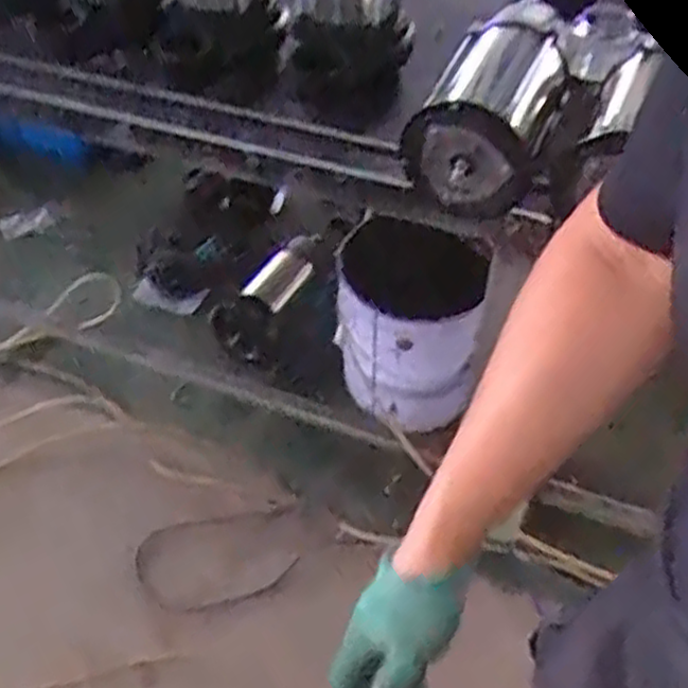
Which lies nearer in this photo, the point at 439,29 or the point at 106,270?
the point at 439,29

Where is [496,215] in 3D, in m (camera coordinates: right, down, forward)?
(0.166, -0.139, 0.876)

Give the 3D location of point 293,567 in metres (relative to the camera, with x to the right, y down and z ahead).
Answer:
(-0.095, 0.418, 1.483)

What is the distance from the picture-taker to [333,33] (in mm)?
974

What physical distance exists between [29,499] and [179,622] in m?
0.514

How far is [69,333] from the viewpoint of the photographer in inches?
71.88

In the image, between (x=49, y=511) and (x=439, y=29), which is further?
(x=49, y=511)

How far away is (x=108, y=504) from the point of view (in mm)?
1830

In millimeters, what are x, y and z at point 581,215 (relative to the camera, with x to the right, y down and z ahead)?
(147, -79, 499)

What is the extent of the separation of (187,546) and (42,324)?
0.674 m

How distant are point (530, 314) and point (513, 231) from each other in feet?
1.367

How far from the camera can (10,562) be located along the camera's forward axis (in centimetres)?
172.9

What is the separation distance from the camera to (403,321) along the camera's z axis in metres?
1.416

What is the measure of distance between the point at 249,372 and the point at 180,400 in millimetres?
193

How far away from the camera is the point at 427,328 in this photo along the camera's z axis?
4.694 ft

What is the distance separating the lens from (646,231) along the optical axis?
442 mm

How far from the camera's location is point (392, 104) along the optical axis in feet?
3.344

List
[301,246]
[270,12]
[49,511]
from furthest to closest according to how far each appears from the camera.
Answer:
[301,246] > [49,511] > [270,12]

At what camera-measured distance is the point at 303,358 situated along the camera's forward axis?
5.805 feet

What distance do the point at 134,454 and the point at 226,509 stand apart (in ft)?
0.826

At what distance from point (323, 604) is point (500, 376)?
1040 mm

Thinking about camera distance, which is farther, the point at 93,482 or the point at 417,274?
the point at 93,482

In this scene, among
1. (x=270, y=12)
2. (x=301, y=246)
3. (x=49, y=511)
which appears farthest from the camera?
(x=301, y=246)
